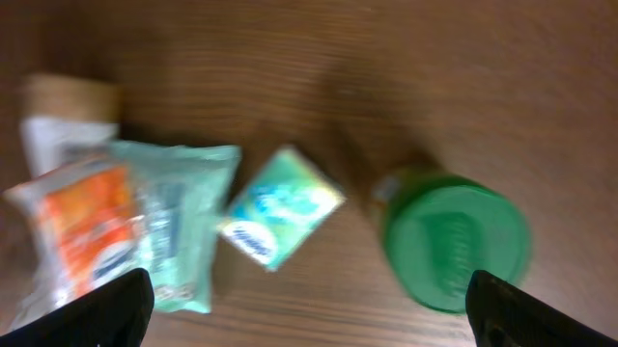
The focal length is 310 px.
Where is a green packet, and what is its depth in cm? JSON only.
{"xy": [181, 174], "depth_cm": 20.8}
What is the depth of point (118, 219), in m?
0.194
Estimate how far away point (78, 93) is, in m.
0.193
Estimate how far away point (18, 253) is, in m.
0.257
